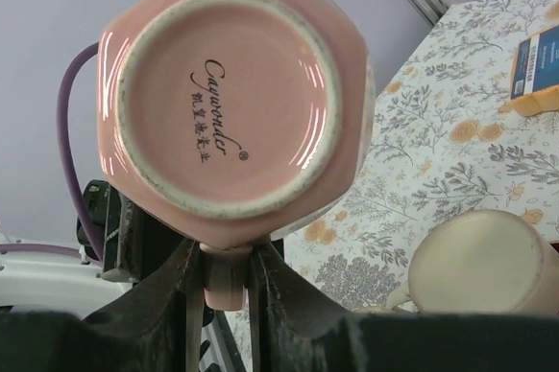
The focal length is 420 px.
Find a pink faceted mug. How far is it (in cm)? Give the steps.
Location: (237, 83)
Opposite edges: (133, 200), (351, 21)
Span in pixels = √((351 − 133)² + (200 − 21)²) = 282 px
True span ≈ 6.6 cm
Distance from the camera = focal length × true span ÷ span in pixels = 420 × 6.6 ÷ 282 = 9.8 cm
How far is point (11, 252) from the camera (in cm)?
39.5
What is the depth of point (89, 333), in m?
0.039
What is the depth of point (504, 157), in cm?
47.8
